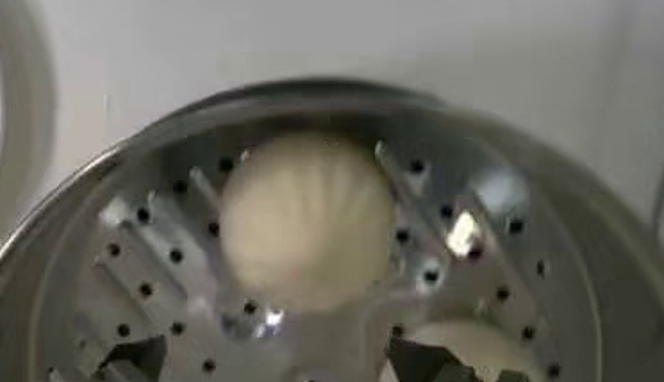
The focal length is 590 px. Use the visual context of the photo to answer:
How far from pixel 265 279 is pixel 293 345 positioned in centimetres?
6.4

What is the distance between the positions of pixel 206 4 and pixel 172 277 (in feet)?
0.660

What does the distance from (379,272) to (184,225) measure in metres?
0.092

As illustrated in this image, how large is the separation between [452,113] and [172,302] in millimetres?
161

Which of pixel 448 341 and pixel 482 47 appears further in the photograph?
pixel 482 47

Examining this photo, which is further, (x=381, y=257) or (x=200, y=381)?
(x=200, y=381)

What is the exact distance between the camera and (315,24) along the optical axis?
0.397m

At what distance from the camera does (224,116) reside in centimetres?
19.8

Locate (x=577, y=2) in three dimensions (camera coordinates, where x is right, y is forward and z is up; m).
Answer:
(0.159, 0.413, 0.123)

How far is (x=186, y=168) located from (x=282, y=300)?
7.5 centimetres

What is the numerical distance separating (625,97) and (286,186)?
0.986ft

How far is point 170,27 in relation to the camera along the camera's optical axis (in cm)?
38.6

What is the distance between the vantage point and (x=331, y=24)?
0.398 m

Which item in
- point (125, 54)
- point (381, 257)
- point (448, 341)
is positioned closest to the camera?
point (381, 257)

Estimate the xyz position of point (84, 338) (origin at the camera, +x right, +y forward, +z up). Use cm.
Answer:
(-12.3, 27.6, -7.4)

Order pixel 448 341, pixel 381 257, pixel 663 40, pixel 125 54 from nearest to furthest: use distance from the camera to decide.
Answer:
pixel 381 257 < pixel 448 341 < pixel 125 54 < pixel 663 40

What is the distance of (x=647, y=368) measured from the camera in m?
0.267

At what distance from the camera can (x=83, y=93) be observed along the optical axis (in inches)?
15.32

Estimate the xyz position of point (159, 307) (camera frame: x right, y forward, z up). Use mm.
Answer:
(-84, 275, -57)

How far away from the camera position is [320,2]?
1.294 ft

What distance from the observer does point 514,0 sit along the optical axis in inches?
16.07

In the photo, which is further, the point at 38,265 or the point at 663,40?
the point at 663,40

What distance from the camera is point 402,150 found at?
0.889ft
